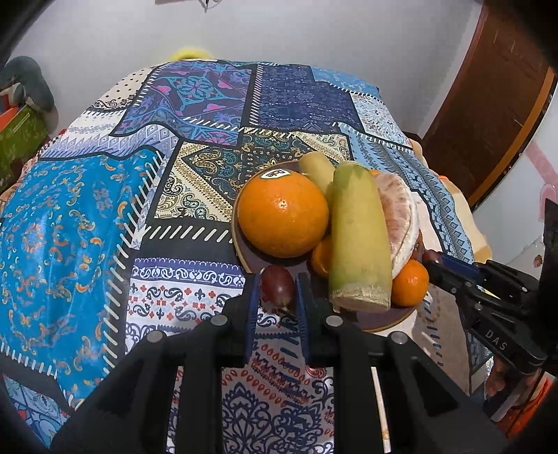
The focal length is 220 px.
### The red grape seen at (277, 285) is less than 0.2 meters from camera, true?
Yes

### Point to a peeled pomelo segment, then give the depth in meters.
(399, 217), 0.138 meters

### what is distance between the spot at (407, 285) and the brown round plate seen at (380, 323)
About 0.034 meters

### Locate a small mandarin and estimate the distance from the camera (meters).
(410, 283), 0.132 meters

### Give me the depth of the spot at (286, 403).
About 0.108 meters

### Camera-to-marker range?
Not in view

